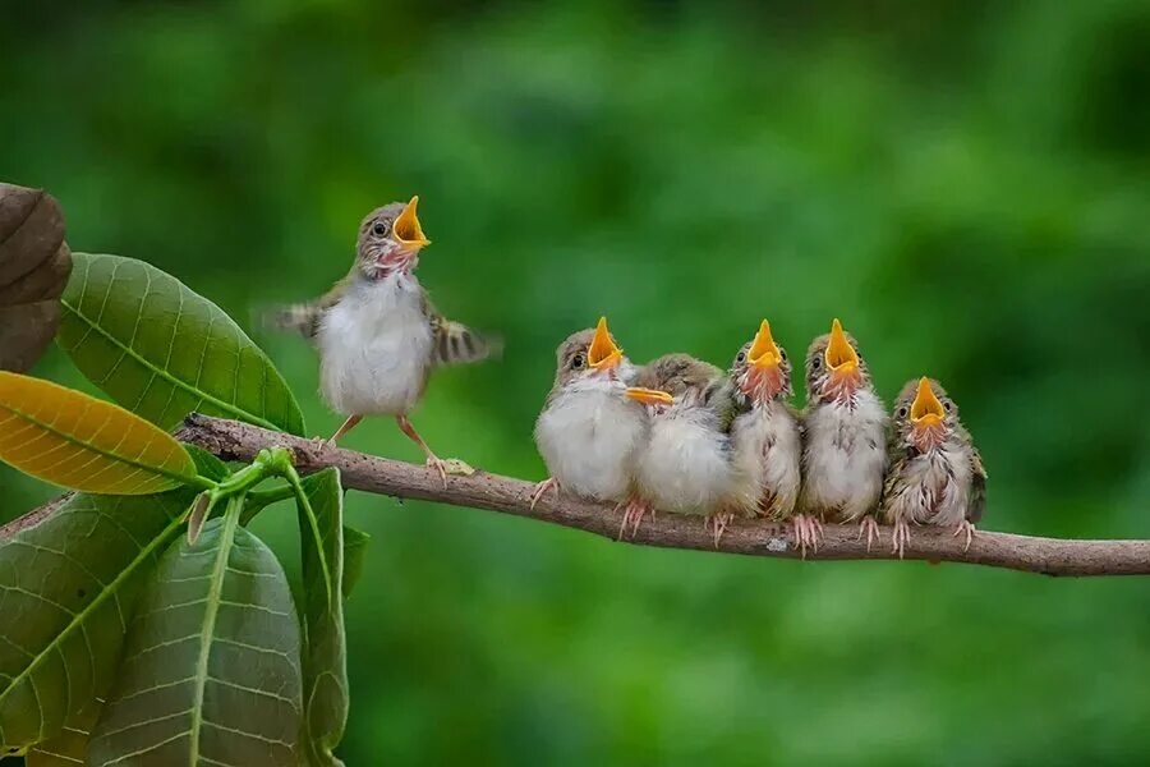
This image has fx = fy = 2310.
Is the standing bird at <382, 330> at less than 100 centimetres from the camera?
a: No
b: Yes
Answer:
b
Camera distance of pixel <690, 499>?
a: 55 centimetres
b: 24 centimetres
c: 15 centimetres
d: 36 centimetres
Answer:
a
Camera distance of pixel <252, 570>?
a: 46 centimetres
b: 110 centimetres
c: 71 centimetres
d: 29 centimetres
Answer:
a
